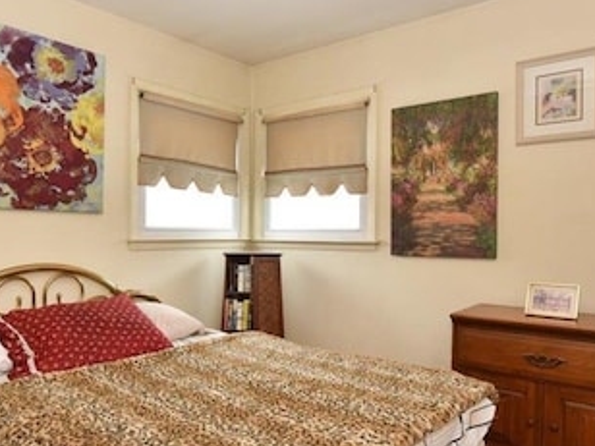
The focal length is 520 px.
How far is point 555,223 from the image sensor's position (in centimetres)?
285

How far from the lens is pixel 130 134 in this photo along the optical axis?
329 centimetres

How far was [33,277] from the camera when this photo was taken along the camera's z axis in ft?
9.24

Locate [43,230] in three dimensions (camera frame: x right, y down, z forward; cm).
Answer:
(-141, 5, 286)

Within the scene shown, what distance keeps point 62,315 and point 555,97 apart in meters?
2.73

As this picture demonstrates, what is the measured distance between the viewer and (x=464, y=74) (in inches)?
125

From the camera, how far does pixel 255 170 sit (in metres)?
4.12

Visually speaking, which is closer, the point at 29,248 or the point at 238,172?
the point at 29,248

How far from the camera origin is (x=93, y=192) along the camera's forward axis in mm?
3071

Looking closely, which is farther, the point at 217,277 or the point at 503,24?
the point at 217,277

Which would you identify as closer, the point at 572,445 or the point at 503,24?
the point at 572,445

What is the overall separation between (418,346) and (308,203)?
1.30 metres

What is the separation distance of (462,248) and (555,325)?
813mm

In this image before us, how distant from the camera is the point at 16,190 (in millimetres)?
2728

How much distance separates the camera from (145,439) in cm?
142

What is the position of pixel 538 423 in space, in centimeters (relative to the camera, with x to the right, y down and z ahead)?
(112, 94, 240)

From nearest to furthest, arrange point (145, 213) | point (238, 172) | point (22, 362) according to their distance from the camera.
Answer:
point (22, 362) < point (145, 213) < point (238, 172)

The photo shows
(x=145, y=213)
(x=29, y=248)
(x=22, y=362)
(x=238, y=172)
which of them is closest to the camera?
(x=22, y=362)

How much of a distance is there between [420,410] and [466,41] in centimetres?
231

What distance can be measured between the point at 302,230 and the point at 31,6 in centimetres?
213

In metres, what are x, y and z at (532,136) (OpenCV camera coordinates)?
(1.26, -0.45, 2.93)

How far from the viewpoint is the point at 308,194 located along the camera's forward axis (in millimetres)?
3835

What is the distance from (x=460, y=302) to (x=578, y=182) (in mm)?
891
